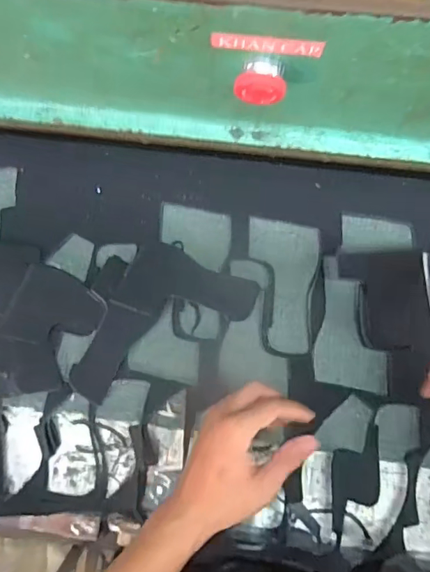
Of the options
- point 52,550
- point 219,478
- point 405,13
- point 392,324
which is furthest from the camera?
point 52,550

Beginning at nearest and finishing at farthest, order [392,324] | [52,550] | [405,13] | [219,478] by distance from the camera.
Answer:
[405,13] < [219,478] < [392,324] < [52,550]

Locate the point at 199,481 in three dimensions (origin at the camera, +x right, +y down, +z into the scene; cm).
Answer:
(-1.4, 16.5, 42.3)

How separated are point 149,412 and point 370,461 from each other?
0.257m

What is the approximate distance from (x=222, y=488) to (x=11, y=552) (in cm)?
155.5

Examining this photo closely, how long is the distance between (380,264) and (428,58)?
25.5cm

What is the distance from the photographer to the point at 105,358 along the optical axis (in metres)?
0.558

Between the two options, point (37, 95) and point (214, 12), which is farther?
point (37, 95)

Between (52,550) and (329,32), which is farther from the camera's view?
(52,550)

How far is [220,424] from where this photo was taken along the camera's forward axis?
0.435 meters

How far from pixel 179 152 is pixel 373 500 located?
456 mm

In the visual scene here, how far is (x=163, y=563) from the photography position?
1.350 feet

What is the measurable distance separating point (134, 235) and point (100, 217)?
1.81 inches

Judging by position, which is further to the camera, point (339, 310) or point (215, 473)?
point (339, 310)

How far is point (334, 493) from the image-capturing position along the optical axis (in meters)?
0.559

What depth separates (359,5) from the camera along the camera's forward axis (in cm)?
27.3

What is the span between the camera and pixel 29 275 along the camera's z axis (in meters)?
0.540

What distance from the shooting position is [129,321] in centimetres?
55.7

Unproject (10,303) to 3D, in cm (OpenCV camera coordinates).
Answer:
(-24.0, 1.9, 54.9)

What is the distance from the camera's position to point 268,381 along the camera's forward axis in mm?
559

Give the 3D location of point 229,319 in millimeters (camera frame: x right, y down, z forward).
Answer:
(17, 38, 565)

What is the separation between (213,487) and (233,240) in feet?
0.890

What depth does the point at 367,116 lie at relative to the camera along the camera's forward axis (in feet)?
1.372
